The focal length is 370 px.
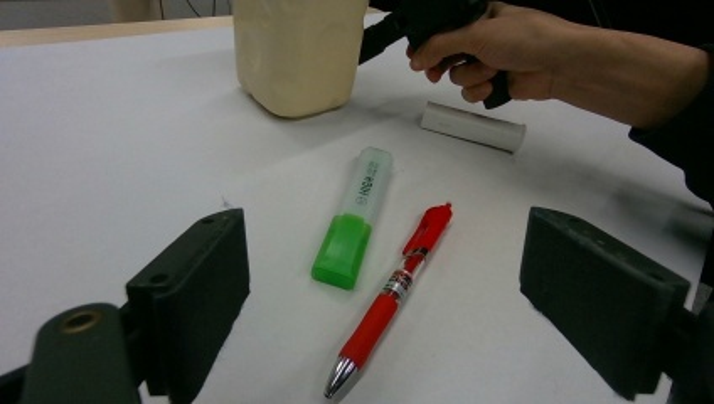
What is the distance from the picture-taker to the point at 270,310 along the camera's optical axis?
175 millimetres

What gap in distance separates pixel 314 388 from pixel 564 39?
26.4cm

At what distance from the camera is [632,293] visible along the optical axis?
6.7 cm

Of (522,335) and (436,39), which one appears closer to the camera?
(522,335)

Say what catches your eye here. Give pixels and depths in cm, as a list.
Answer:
- cup (297, 53): 25.8 cm
- highlighter (352, 221): 21.1 cm
- white tube (474, 127): 32.1 cm

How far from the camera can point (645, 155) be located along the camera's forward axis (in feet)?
1.248

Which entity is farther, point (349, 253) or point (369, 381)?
point (349, 253)

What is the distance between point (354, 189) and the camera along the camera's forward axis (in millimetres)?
235

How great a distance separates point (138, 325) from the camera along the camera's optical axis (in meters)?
0.065

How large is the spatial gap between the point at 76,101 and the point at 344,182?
0.687ft

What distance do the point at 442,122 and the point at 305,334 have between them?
0.228m

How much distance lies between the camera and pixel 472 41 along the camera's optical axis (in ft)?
0.871

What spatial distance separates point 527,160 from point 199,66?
319 mm

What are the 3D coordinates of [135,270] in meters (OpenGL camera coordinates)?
(-0.108, -0.033, -0.177)

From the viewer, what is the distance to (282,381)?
15.2 cm

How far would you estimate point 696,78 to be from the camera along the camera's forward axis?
0.772ft

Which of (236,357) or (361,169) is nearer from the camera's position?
(236,357)

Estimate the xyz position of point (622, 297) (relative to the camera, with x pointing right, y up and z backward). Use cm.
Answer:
(5.1, -1.8, -6.9)
